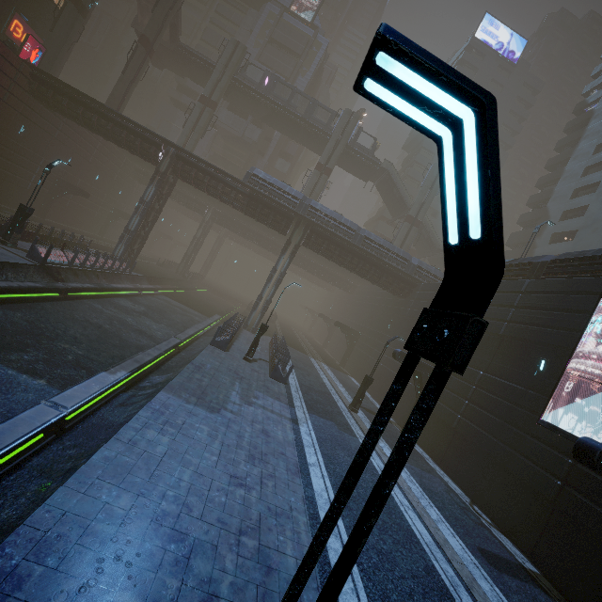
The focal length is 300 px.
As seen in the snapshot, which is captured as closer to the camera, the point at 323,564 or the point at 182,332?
the point at 323,564

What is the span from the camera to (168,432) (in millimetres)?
7930

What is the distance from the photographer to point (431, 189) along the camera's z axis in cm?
4094

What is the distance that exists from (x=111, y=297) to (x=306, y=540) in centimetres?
2072

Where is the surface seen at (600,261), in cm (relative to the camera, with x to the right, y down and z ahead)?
(1424, -186, 1430)

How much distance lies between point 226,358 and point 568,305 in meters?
17.4

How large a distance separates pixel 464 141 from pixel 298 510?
8584 mm

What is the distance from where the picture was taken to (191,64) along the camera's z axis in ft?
130

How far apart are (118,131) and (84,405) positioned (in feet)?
91.0

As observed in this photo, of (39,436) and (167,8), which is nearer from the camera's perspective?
(39,436)

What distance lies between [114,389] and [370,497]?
1135 cm

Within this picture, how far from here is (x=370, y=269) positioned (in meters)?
29.7

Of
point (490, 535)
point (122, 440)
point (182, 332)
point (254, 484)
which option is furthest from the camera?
point (182, 332)

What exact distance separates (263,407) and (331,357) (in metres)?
30.1

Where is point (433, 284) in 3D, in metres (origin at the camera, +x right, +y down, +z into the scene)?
(11.96, -1.49, 27.23)

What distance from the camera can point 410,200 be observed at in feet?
141

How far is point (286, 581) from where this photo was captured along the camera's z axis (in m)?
5.44

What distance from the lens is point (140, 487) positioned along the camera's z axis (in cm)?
583

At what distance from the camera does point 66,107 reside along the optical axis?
26219 millimetres

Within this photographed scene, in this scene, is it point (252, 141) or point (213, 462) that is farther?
point (252, 141)

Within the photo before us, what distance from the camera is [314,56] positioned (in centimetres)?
5275

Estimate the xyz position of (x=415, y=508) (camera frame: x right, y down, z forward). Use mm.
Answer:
(4058, 7364, 10688)

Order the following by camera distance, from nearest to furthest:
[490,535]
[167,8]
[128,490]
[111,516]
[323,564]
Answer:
1. [111,516]
2. [128,490]
3. [323,564]
4. [490,535]
5. [167,8]
